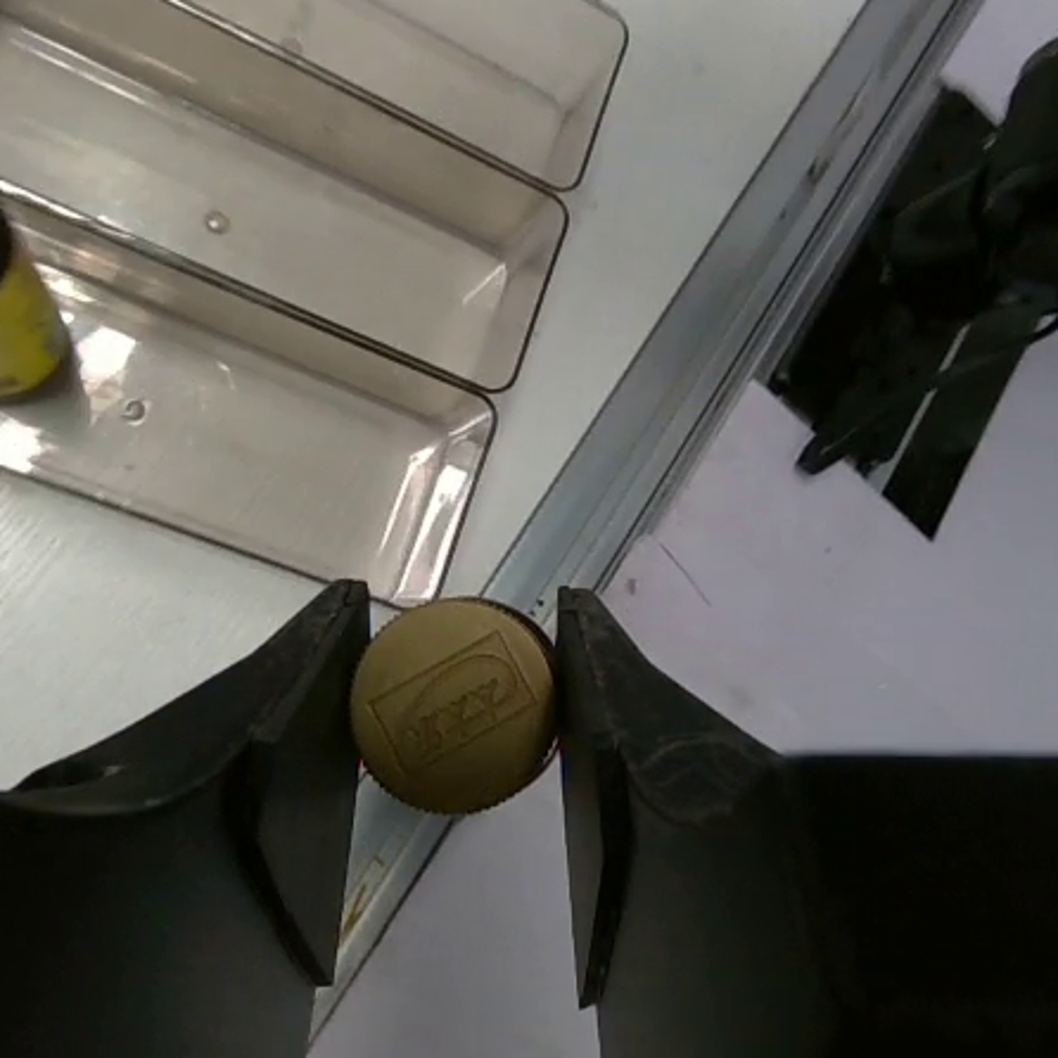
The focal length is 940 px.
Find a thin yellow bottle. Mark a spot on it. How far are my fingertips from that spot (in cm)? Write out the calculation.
Where the fingertips would meet: pixel (463, 607), depth ≈ 14.9 cm
Thin yellow bottle: pixel (454, 703), depth ≈ 11.7 cm
Ahead = object depth - fingertip depth = 11.7 - 14.9 = -3.2 cm
Right of the fingertips ≈ 0.0 cm
Down from the fingertips ≈ 0.8 cm
Distance = sqrt(ahead^2 + right^2 + down^2) = sqrt((-3.2)^2 + 0.0^2 + 0.8^2) = 3.3 cm
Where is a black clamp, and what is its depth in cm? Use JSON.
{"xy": [1037, 233], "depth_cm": 34.5}
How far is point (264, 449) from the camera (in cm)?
34.9
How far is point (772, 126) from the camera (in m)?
0.442
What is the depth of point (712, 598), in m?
0.403
